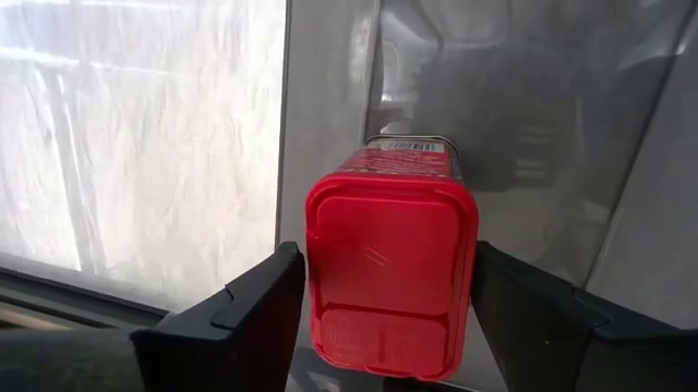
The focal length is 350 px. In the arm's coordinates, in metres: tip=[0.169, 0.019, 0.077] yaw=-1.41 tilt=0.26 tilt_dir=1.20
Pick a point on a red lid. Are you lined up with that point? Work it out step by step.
Red lid: at (394, 222)
Going straight down, the gripper lands at: (385, 261)
Offset right in the picture ~ 0.004 m
Offset up in the picture ~ 0.017 m
Picture right, in the arm's axes = (cos(yaw), sin(yaw)) = (cos(-1.41), sin(-1.41)) = (0.160, -0.987)
Picture up, in the arm's axes = (-sin(yaw), cos(yaw)) = (0.987, 0.160)
Move = offset right * picture right + offset up * picture up = 0.004 * (0.160, -0.987) + 0.017 * (0.987, 0.160) = (0.017, -0.001) m
Goal = tip + move = (0.169, 0.019) + (0.017, -0.001) = (0.186, 0.018) m
Distance to move = sqrt(0.017**2 + (-0.001)**2) = 0.017 m
Lined up (within 0.02 m)? 0.017 < 0.02, so yes
